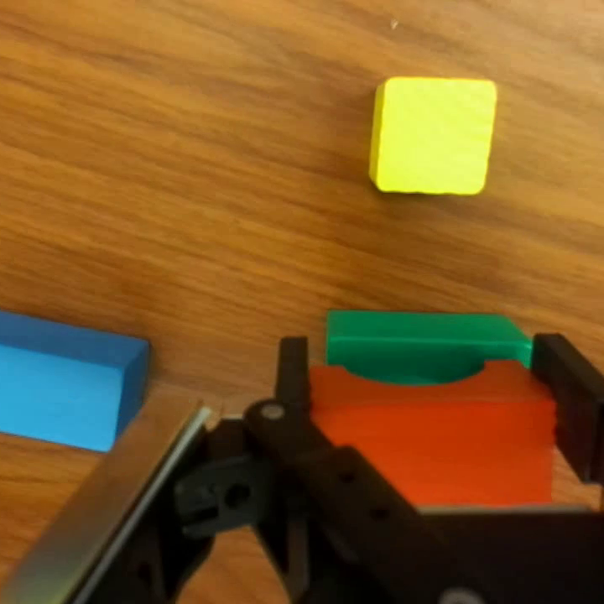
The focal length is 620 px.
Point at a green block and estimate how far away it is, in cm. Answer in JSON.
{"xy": [424, 327], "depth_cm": 18.5}
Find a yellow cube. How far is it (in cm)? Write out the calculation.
Position in the image: (434, 135)
Endpoints: (429, 194), (436, 77)
Size in pixels = √((436 - 429)² + (194 - 77)²) = 117 px
Real size ≈ 3.0 cm
Depth = focal length × real size / size in pixels = 620 × 3.0 / 117 = 15.9 cm
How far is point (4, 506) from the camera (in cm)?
23.0
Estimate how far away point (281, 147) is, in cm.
19.3
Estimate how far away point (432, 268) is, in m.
0.203
